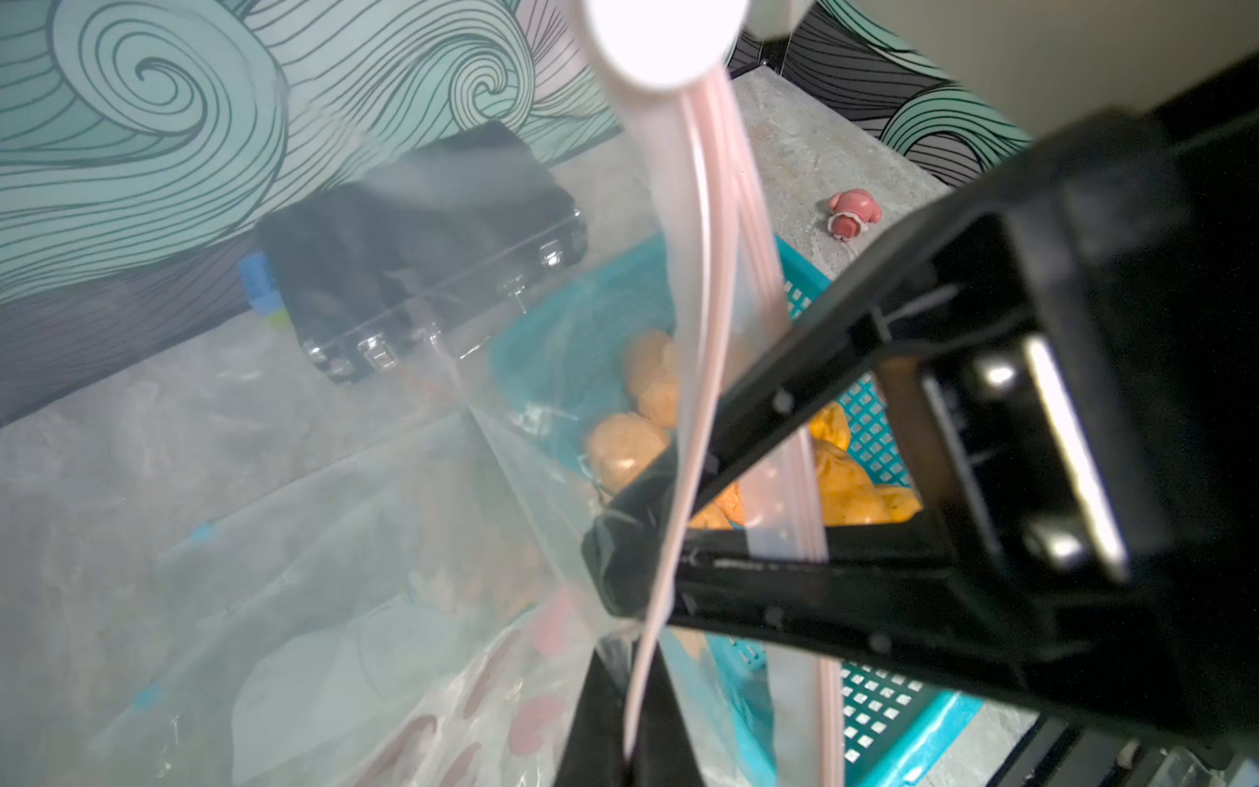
Depth to the black case at (423, 258), please. Tell me briefly.
=> It's about 17.8 in away.
Does the black case at (423, 258) measure less than 20 in from side to side? Write 1 for yes and 0 for no.
=> 1
What's the distance to the small pink toy at (852, 213) from the camera position? Tell me briefly.
=> Looks like 20.5 in.
